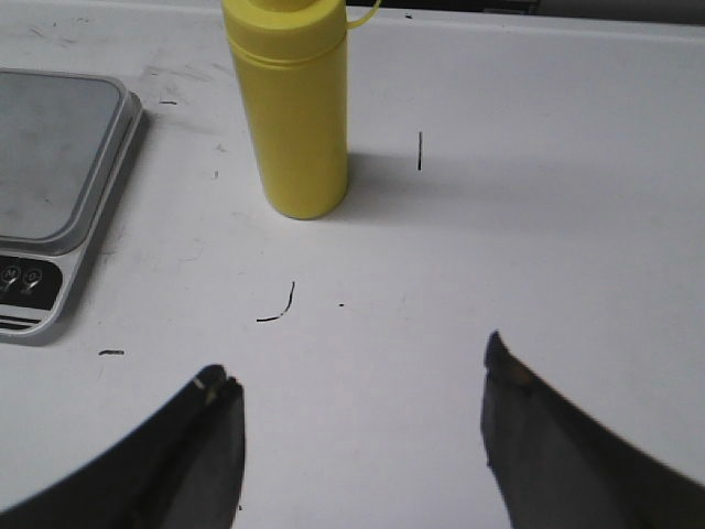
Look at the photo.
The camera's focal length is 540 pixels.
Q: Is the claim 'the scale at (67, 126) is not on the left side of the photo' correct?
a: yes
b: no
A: b
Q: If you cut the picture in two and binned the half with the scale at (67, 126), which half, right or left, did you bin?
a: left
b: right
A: a
